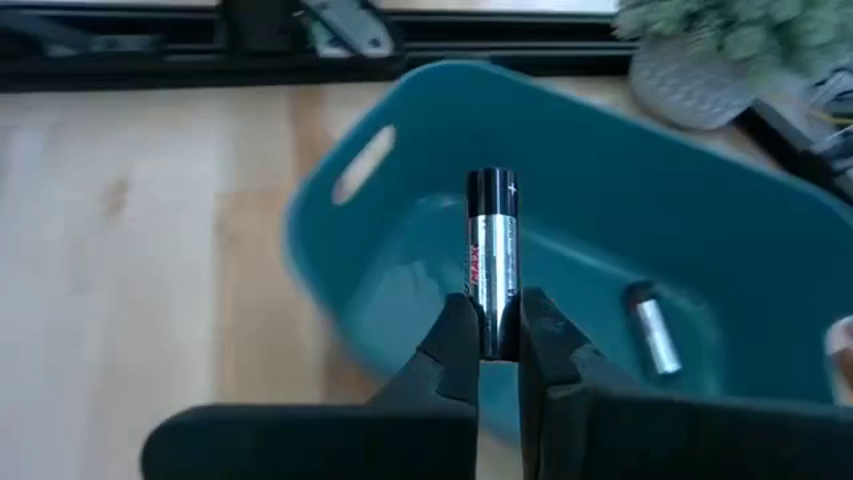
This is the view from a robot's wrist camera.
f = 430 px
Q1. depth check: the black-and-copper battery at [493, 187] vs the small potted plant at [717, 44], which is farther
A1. the small potted plant

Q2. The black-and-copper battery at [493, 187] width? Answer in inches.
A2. about 0.4 inches

